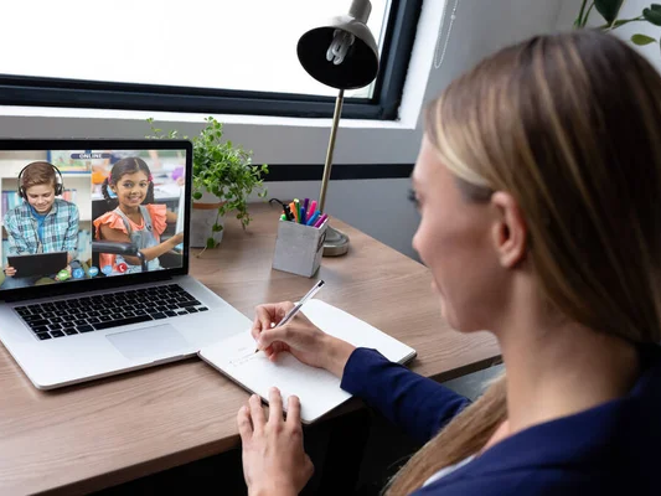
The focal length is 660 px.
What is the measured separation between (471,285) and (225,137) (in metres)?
1.11

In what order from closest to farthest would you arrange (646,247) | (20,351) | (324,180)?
(646,247)
(20,351)
(324,180)

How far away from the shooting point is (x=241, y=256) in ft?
4.49

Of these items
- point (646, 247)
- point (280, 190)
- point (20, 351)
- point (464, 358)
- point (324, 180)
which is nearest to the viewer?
point (646, 247)

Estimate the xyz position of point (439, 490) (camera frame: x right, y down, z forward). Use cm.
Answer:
(9, 21, 56)

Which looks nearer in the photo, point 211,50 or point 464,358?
point 464,358

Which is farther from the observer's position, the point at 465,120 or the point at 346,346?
the point at 346,346

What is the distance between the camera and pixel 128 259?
110 centimetres

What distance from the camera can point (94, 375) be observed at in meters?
0.86

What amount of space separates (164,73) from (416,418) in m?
1.14

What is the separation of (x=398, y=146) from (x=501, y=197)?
146 cm

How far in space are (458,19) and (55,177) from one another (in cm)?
135

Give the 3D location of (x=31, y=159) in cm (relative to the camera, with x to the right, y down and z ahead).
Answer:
(-44, -13, 96)

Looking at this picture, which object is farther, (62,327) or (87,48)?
(87,48)

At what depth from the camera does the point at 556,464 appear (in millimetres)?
507

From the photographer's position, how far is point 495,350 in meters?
1.12

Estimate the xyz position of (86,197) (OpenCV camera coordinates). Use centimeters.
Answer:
(-38, -8, 102)

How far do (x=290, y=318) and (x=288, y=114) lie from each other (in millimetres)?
916

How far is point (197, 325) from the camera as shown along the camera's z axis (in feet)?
3.40

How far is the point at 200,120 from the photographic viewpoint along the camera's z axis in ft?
5.10

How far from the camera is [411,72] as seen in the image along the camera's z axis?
201 centimetres

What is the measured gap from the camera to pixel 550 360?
57 cm

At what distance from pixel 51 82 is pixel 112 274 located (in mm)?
615
